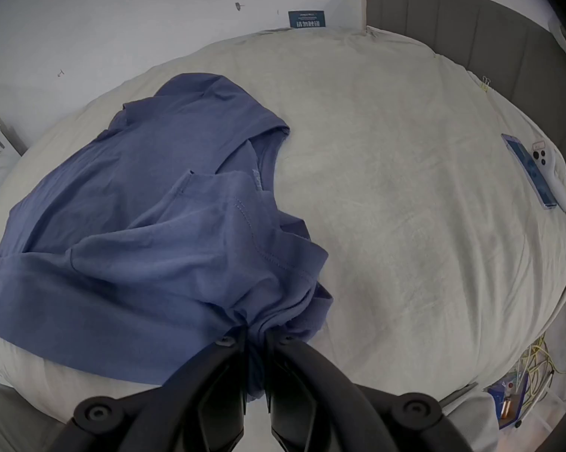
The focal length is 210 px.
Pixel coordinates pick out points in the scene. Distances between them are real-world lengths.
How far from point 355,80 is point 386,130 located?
0.15m

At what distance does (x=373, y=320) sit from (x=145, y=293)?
16.8cm

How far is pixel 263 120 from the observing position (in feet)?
0.71

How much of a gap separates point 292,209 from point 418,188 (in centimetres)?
12.4

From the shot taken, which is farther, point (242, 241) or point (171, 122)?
point (171, 122)

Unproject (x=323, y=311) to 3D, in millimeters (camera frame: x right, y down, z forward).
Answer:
(26, 53, 125)

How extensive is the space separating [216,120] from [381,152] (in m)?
0.20

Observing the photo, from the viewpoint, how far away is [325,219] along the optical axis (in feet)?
0.54

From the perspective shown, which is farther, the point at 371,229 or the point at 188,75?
the point at 188,75

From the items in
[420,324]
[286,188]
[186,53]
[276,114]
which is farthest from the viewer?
[186,53]

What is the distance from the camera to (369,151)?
0.20m

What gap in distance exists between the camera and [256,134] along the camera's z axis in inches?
8.23

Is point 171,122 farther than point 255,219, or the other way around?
point 171,122

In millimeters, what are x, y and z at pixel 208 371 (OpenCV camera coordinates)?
(-25, 52, 60)

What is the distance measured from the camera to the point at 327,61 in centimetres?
34.8

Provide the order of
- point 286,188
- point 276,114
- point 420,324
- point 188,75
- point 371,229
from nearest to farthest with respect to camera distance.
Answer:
1. point 420,324
2. point 371,229
3. point 286,188
4. point 276,114
5. point 188,75

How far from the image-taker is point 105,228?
17.3 cm

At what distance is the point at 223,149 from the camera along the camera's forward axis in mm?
206

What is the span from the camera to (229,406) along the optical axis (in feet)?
0.21

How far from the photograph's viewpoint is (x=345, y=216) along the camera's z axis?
0.542ft

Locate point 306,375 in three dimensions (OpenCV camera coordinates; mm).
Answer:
(10, 51, 61)

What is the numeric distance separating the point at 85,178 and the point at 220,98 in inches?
9.23

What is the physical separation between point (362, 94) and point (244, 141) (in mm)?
202
